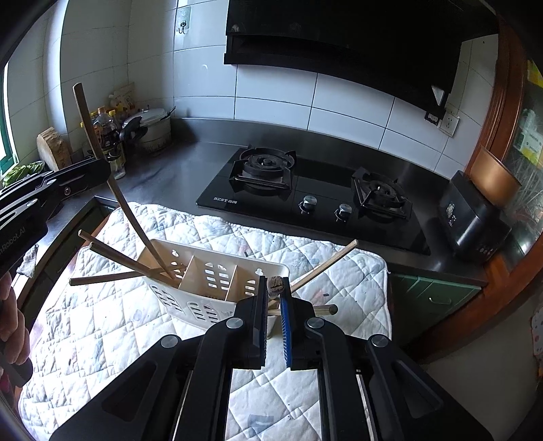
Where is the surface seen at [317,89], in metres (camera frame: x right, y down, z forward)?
(0.187, -0.567, 0.680)

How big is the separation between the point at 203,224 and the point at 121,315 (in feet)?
0.930

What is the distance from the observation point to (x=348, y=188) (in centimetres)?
72.7

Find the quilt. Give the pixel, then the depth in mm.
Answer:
(101, 322), 276 mm

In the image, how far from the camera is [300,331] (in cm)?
8.1

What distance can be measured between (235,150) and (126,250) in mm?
621

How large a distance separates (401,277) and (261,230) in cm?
43.4

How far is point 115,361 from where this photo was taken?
23.3cm

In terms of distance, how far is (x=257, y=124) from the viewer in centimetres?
81.8

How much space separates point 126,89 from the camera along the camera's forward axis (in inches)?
27.84

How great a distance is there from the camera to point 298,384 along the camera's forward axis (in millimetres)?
262

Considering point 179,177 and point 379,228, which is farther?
point 179,177

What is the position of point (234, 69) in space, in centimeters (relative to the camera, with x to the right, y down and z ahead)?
(-15.0, -67.5, 67.2)

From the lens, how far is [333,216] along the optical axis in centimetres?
59.7

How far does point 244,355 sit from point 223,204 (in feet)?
1.780

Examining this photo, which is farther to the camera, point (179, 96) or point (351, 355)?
point (179, 96)

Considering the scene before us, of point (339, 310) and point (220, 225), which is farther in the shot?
point (220, 225)

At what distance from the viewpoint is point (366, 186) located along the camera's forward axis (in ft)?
2.146
